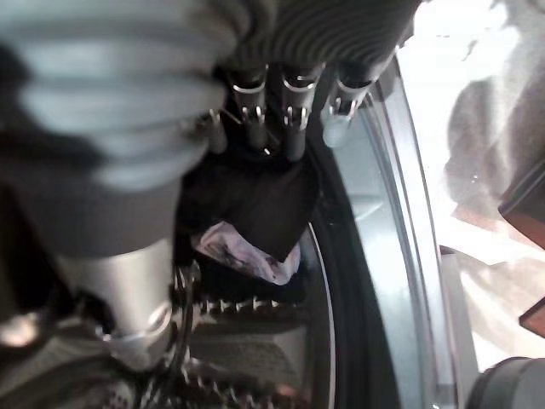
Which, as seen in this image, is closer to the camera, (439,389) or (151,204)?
(151,204)

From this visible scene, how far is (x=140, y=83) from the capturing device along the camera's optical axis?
54mm

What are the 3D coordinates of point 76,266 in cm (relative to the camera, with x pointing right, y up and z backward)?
(-5.0, -1.3, -7.3)

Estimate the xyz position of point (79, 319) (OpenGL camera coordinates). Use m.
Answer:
(-0.070, -0.040, -0.105)

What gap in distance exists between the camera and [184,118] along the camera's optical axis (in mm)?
65

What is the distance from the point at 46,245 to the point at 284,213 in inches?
4.51

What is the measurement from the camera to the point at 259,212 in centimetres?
15.9

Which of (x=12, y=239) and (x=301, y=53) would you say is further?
(x=12, y=239)

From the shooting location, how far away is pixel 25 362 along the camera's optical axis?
0.330 ft

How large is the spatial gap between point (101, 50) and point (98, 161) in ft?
0.065

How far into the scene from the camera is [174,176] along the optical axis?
0.217 ft

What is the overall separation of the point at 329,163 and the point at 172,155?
10.4cm

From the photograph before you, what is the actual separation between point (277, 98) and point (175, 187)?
0.098 meters

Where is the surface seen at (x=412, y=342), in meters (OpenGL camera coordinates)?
(0.085, -0.069, -0.150)

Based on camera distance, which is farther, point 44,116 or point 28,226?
point 28,226

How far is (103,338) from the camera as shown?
3.88 inches

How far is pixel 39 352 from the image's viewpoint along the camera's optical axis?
0.103 metres

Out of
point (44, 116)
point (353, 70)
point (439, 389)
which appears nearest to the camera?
point (44, 116)

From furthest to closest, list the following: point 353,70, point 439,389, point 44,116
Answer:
1. point 439,389
2. point 353,70
3. point 44,116

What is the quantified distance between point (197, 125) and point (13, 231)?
84 mm

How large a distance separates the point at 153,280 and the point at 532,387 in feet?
0.798

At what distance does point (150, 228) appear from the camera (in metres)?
0.070

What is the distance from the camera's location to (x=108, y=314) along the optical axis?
9.1 cm
